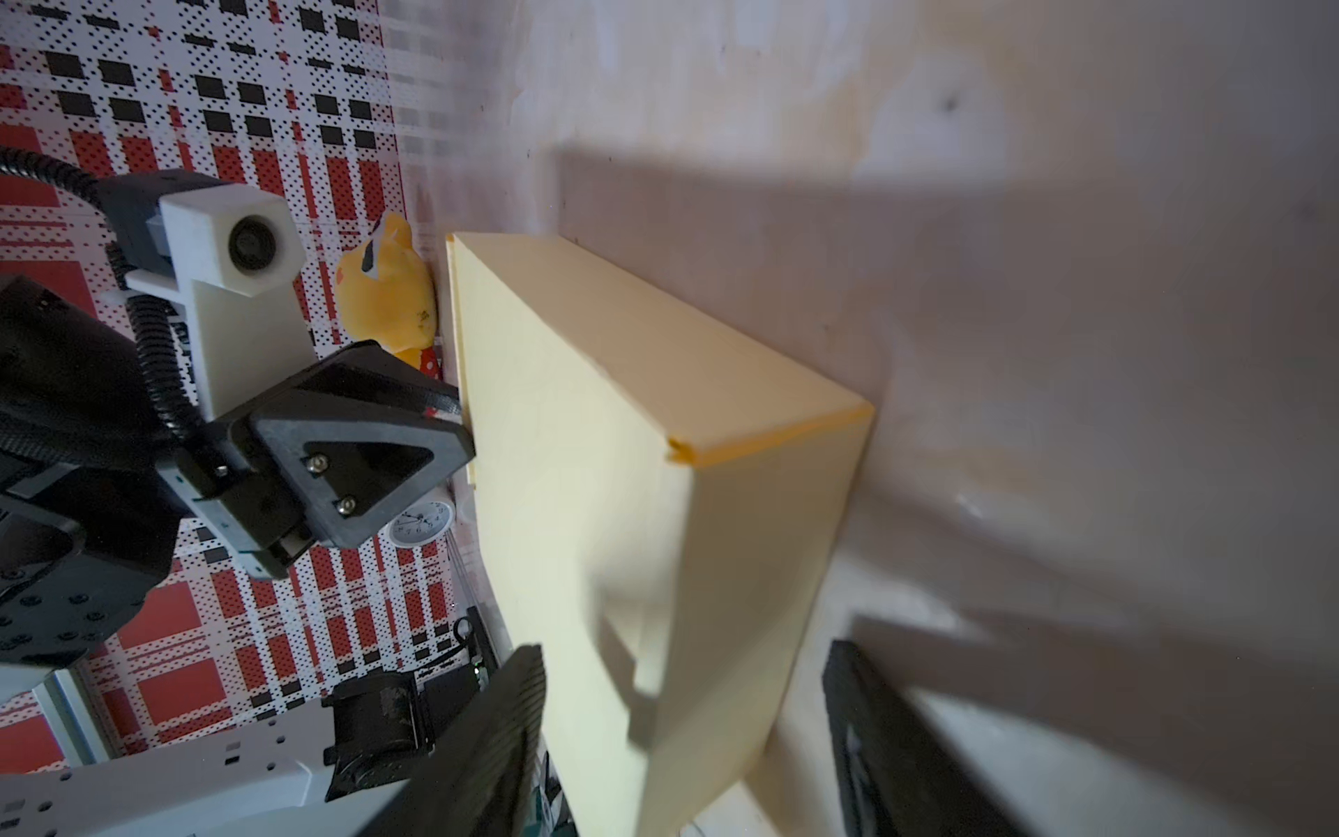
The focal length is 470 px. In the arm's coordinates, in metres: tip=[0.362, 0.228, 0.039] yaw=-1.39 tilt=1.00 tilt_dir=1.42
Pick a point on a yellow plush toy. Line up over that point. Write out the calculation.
Yellow plush toy: at (383, 280)
Spot straight below the gripper: (673, 676)
Offset right in the picture ≈ -0.436 m
Offset up in the picture ≈ 0.096 m
Picture right, in the arm's axes = (cos(yaw), sin(yaw)) = (cos(-1.39), sin(-1.39)) = (0.180, -0.984)
Picture up, in the arm's axes = (-sin(yaw), cos(yaw)) = (0.984, 0.180)
Move = offset right × picture right + offset up × picture up = -0.436 × (0.180, -0.984) + 0.096 × (0.984, 0.180) = (0.016, 0.446) m
Goal = tip + move = (0.362, 0.228) + (0.016, 0.446) = (0.378, 0.674) m
Distance to move = √(0.016² + 0.446²) = 0.446 m
Already lined up (within 0.02 m)? 0.446 ≥ 0.02, so no
